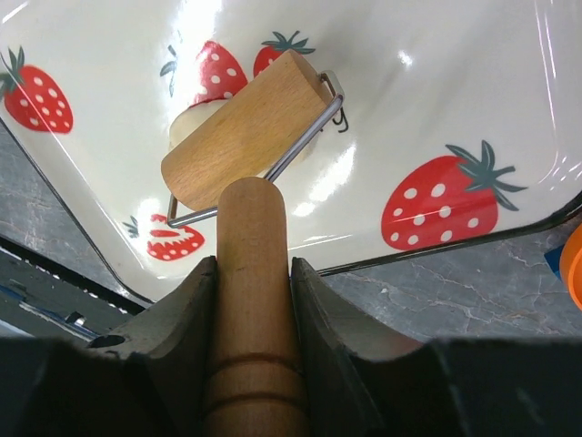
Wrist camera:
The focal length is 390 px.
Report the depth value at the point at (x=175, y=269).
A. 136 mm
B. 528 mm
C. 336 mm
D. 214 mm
C
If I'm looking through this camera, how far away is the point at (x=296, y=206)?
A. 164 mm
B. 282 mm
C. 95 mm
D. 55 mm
B
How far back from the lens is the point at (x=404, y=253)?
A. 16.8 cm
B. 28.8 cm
B
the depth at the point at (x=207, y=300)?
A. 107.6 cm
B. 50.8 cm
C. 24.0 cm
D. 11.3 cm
D
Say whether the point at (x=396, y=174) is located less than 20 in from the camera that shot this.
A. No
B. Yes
B
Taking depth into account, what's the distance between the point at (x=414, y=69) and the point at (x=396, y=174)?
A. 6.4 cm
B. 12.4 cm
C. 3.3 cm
A
